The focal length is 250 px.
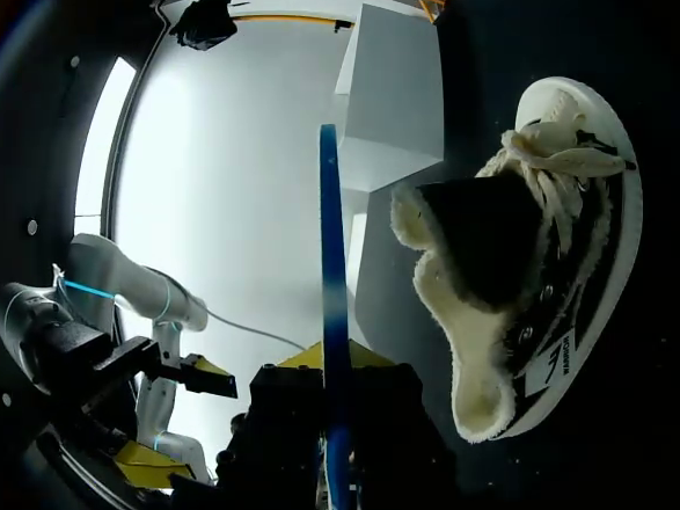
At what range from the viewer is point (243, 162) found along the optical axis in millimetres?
1382

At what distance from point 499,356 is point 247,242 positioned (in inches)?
60.48

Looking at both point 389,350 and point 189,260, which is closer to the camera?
point 389,350

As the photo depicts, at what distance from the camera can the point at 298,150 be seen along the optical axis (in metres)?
1.41

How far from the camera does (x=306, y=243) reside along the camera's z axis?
1.51 meters

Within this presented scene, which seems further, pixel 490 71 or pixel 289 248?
pixel 289 248

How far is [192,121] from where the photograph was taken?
1.28 m

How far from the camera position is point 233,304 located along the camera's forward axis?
150.2 centimetres

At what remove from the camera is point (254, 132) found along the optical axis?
4.449 feet

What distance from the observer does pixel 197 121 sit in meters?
1.28

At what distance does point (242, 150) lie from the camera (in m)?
1.37

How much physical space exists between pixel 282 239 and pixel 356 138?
127.1 cm

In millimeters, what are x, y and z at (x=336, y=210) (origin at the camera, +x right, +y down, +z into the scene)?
(-1, -18, 96)

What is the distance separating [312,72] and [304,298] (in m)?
1.54

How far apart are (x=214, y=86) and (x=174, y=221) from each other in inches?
39.38

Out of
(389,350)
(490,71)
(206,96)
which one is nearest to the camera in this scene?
(490,71)

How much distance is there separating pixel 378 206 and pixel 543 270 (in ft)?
1.72

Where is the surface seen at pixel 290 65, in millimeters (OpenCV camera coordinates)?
(-341, -1304, 1286)

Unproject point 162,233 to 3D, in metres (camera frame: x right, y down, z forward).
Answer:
(-1.228, -0.150, 1.370)

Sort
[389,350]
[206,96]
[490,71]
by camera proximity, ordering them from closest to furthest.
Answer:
[490,71] → [389,350] → [206,96]

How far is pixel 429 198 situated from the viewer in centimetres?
8.1

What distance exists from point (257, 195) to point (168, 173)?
27.79 inches

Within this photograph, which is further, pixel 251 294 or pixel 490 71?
pixel 251 294
